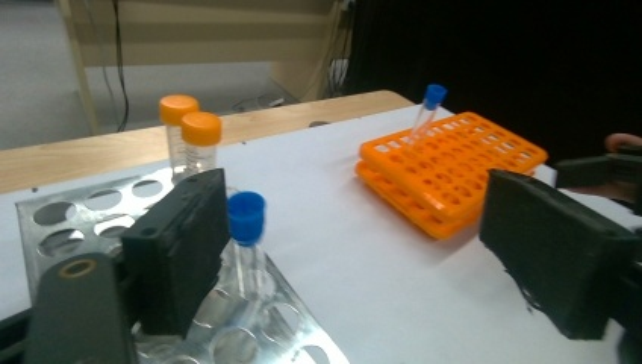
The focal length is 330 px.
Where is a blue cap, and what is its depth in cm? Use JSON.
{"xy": [246, 203], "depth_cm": 13.3}
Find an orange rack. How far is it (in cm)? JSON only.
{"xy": [426, 176], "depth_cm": 32.2}
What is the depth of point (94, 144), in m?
0.372
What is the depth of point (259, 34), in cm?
157.3
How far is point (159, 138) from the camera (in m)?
0.404
